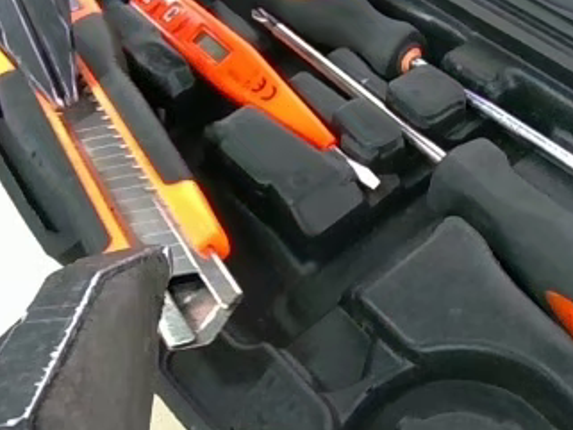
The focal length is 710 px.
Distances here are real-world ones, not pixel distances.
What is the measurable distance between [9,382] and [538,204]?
14.2 cm

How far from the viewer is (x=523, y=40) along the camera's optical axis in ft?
0.68

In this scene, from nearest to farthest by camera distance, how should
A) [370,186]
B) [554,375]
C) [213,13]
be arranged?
[554,375] → [370,186] → [213,13]

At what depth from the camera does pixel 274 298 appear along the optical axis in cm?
18.9

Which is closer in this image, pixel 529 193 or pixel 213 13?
pixel 529 193

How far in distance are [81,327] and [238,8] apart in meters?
0.20

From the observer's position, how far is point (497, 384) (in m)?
0.16

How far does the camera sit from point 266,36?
245mm

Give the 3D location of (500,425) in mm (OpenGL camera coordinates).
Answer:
(47, -47, -151)

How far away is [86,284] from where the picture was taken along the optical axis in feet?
0.26

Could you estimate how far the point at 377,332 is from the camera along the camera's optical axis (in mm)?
167

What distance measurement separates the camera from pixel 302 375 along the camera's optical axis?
6.40 inches

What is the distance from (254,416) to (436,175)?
0.260 feet

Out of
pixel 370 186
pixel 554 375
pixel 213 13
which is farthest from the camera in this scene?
pixel 213 13

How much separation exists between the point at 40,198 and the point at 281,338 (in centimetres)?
8.2

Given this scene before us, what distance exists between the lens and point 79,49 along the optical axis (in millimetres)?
206

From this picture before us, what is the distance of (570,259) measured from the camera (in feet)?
0.54

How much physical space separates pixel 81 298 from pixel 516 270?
123 millimetres

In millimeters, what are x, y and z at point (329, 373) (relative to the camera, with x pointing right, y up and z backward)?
(10, -38, -166)

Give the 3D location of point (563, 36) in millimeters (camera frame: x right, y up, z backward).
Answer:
(82, 53, -206)

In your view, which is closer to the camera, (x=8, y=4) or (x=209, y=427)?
(x=209, y=427)

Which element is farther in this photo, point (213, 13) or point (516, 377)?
point (213, 13)

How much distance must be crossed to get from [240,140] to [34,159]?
58 mm
